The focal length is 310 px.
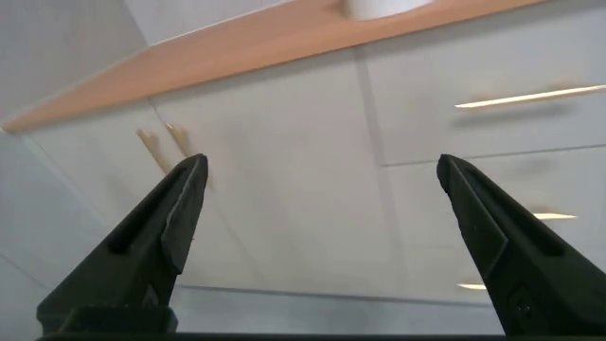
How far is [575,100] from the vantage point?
1.384 feet

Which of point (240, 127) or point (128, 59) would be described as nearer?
point (240, 127)

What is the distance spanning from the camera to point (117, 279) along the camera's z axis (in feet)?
0.235

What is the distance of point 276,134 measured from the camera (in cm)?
56.9

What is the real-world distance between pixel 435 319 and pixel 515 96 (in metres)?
0.652

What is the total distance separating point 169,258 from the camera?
91mm

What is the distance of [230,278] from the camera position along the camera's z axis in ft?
3.168

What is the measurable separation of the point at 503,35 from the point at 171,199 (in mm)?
456

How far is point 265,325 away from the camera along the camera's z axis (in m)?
0.984

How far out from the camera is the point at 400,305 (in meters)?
0.893

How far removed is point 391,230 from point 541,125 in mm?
325

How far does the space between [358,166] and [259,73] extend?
0.239 meters

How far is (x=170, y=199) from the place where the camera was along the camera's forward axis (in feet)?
0.328

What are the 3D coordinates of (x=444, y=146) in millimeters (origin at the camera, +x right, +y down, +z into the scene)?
(234, -39, 507)

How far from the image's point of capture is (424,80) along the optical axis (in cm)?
44.8

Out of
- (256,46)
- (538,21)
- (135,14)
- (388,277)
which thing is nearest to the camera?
(538,21)

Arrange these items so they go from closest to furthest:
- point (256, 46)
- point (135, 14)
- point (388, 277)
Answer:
point (256, 46) < point (388, 277) < point (135, 14)

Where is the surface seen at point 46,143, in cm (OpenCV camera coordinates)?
(-63.1, -6.6, 75.9)

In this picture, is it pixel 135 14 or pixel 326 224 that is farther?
pixel 135 14

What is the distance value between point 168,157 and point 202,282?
1.755ft

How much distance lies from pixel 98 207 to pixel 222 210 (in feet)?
1.370

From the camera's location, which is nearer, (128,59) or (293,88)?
(293,88)

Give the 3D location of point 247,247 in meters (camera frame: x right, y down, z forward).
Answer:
(-0.146, 0.208, 0.831)
